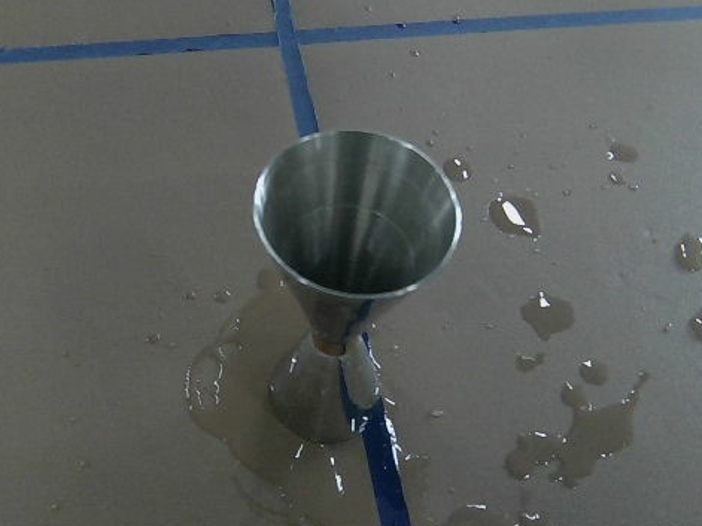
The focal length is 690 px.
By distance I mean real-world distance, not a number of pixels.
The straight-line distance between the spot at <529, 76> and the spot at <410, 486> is nine inches.
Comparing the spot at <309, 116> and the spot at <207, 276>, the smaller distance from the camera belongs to the spot at <207, 276>.
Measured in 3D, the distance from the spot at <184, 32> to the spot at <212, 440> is eight inches.
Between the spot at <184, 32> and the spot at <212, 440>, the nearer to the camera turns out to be the spot at <212, 440>.
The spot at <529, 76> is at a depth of fourteen inches.
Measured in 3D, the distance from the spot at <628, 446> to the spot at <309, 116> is eight inches.
